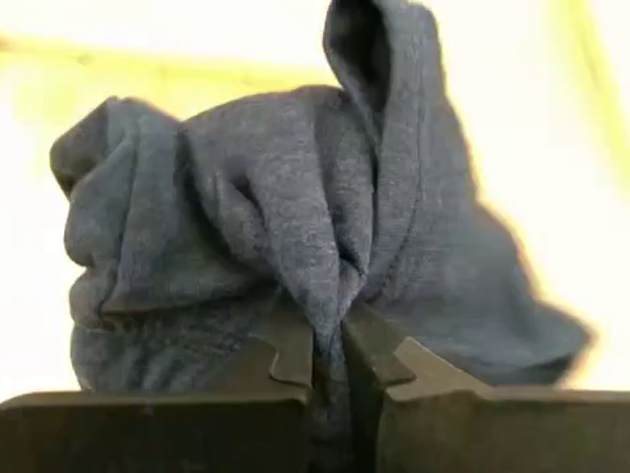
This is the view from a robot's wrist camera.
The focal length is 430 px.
What depth does the camera see pixel <135, 297> at? Answer: About 10.5 cm.
Estimate the distance that separates pixel <571, 291> and pixel <341, 254>. Answer: About 20.8 cm.
30 cm — is pixel <433, 206> closer than that to the camera? Return a boolean. Answer: True
